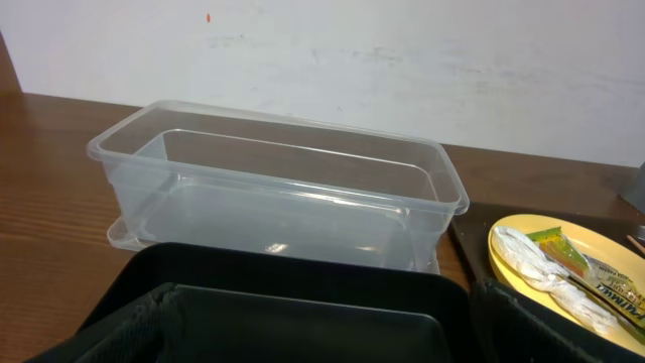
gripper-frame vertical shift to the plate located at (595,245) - 16 cm down
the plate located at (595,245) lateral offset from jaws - 31 cm right
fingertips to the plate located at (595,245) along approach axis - 24 cm
